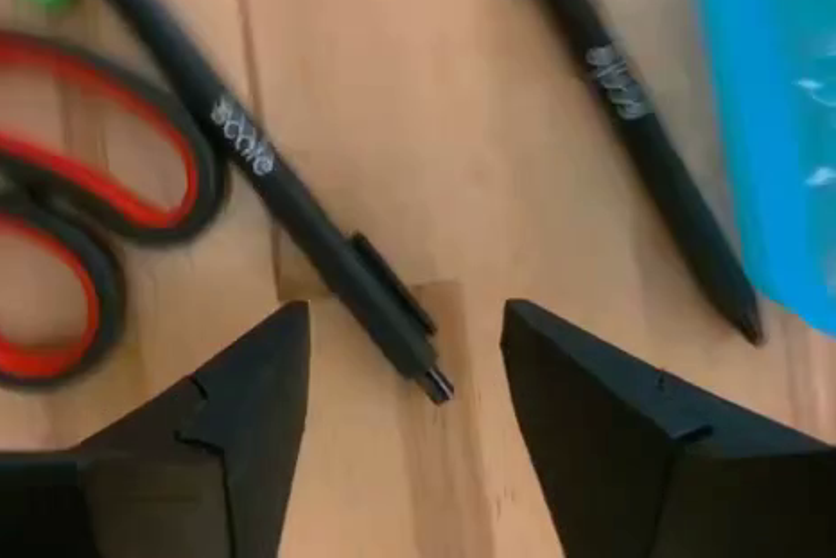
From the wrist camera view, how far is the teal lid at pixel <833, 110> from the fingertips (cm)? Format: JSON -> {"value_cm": 11.4}
